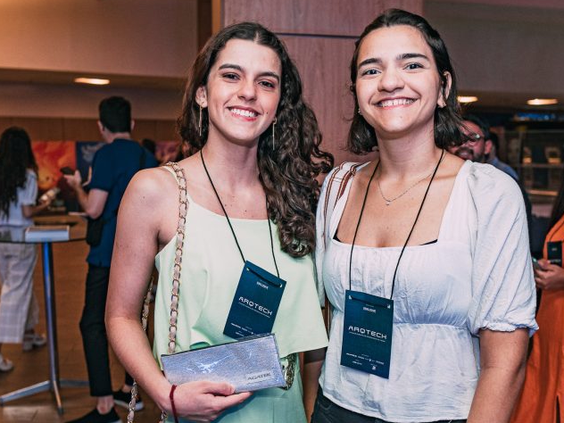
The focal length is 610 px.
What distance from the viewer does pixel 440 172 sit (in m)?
1.34

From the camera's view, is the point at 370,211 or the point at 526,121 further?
the point at 526,121

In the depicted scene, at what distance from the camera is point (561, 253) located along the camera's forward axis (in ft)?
8.00

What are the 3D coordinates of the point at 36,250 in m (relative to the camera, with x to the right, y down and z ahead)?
(-1.82, 0.29, 4.63)

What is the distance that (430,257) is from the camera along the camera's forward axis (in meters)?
1.23

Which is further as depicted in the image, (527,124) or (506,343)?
(527,124)

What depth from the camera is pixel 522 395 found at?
2568 mm

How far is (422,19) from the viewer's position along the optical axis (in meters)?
1.38

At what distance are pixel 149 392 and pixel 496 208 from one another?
2.69ft

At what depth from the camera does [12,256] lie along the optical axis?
4571mm

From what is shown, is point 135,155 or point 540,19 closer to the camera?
point 135,155

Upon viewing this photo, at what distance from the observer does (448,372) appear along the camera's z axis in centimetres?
122

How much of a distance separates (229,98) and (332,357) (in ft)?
2.13

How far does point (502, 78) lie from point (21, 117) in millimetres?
10263

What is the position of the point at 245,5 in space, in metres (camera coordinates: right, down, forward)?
(-0.14, -0.80, 2.44)

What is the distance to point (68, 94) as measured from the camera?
14.2 meters

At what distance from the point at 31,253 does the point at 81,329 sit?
122cm

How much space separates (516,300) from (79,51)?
396 inches

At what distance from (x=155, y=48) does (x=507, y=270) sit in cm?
1006

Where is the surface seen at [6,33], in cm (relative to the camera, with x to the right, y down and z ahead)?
(-422, -273, 980)

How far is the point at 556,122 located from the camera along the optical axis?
55.3ft

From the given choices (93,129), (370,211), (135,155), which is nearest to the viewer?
(370,211)

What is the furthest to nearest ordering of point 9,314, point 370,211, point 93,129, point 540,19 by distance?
point 93,129
point 540,19
point 9,314
point 370,211
